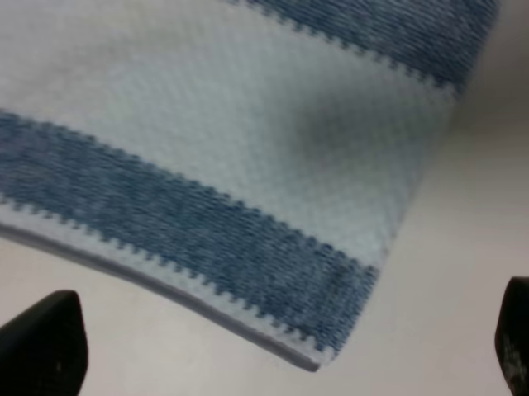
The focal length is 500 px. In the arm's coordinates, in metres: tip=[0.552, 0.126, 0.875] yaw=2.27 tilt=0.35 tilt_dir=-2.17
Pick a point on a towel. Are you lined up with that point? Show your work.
Towel: pixel (230, 153)
Going straight down, the gripper lands at: (299, 243)
Error right in the image ≈ -0.035 m
Error up in the image ≈ 0.045 m
Image right, in the arm's axes = (cos(yaw), sin(yaw)) = (cos(2.27), sin(2.27)) = (-0.644, 0.765)
Image up, in the arm's axes = (-sin(yaw), cos(yaw)) = (-0.765, -0.644)
Move = error right * image right + error up * image up = -0.035 * (-0.644, 0.765) + 0.045 * (-0.765, -0.644) = (-0.012, -0.056) m
Target = tip + move = (0.552, 0.126) + (-0.012, -0.056) = (0.540, 0.070) m
Distance to move = sqrt((-0.012)^2 + (-0.056)^2) = 0.057 m
Lined up (within 0.02 m)? 0.057 >= 0.02, so no
